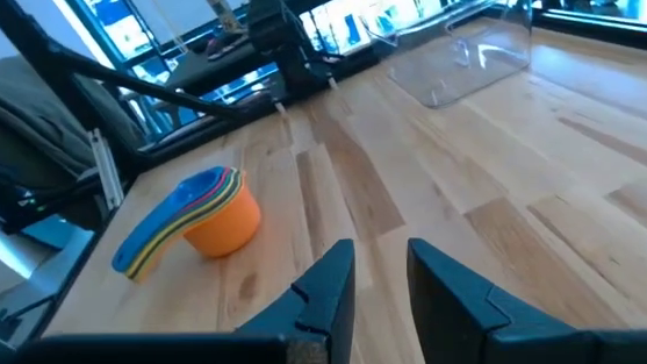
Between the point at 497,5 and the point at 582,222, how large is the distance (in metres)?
0.292

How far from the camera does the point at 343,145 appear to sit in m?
0.493

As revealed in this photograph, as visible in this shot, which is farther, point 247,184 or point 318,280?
point 247,184

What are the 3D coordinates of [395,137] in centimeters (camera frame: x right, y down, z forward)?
(8.8, -5.3, 45.3)

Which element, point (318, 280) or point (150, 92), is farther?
point (150, 92)

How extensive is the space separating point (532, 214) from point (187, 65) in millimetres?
1177

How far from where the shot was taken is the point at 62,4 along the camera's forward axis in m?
2.351

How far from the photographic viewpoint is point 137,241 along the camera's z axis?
360 mm

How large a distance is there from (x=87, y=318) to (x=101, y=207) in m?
0.354

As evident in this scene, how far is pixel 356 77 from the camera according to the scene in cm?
69.9

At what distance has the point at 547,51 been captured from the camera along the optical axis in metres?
0.471

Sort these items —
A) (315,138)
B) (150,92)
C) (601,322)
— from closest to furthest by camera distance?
(601,322) < (315,138) < (150,92)

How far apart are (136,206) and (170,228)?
0.306 metres

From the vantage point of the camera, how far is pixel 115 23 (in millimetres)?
2421

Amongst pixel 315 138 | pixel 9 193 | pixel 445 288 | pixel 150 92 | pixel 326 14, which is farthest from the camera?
pixel 326 14

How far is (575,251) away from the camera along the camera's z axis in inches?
9.16

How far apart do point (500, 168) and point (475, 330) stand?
30.4cm

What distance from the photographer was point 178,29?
2.277m

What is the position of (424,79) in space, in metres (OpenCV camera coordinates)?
(0.125, -0.126, 0.458)

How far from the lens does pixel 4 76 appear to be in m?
1.096

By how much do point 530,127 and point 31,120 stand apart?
3.621ft

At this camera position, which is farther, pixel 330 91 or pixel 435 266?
pixel 330 91

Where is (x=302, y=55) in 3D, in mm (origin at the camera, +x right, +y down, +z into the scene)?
(-37, -231, 694)
